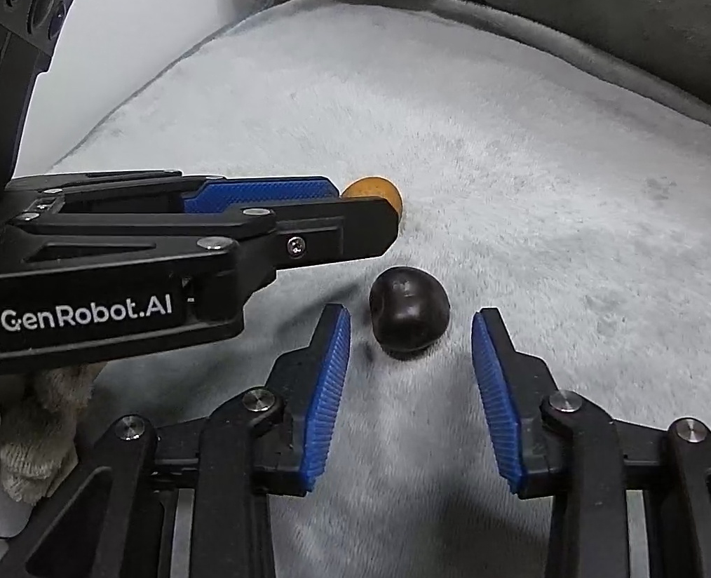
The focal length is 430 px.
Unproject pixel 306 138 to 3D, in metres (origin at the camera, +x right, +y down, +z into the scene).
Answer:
(-0.026, -0.075, 0.208)

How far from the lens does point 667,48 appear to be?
142 mm

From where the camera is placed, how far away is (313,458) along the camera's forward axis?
0.249 feet

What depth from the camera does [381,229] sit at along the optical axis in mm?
134

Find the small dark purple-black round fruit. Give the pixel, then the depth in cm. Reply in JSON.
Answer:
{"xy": [409, 308], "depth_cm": 12.8}

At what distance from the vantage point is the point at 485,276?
0.478 feet

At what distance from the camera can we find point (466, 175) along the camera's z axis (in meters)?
0.170

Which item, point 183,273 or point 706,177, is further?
point 706,177

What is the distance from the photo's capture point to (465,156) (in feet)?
0.574

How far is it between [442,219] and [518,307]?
0.047m

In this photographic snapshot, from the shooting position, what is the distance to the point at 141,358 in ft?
0.542

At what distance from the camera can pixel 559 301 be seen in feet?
0.437

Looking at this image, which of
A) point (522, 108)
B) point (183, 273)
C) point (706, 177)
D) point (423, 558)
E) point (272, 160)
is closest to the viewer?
point (183, 273)

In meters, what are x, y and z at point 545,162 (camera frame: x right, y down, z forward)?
(0.079, -0.051, 0.162)

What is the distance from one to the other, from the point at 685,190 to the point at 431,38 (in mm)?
175

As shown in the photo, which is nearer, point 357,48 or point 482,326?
point 482,326

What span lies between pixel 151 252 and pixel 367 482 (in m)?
0.091

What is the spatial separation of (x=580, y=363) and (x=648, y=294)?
0.036 metres
